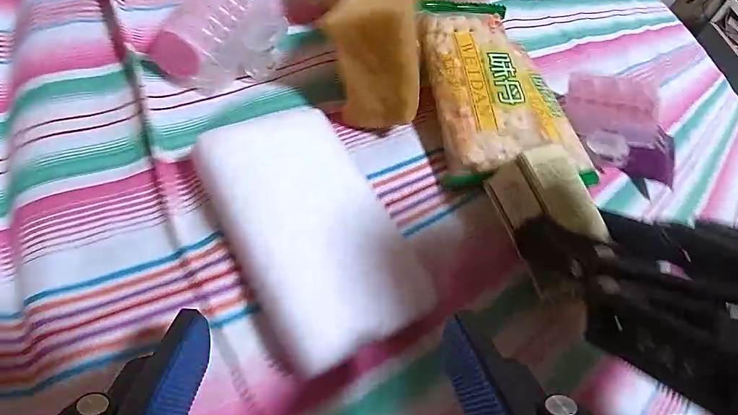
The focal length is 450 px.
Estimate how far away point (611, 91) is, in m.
0.233
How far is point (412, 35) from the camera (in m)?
0.177
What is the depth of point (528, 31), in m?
0.316
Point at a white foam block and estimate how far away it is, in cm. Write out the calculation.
Position in the image: (313, 227)
Edge pixels: (242, 124), (369, 343)
Size in the image = sqrt((369 - 242)^2 + (343 - 124)^2) = 253 px
Real size: about 9.2 cm
Distance from the camera = focal length * real size / size in the image = 450 * 9.2 / 253 = 16.4 cm
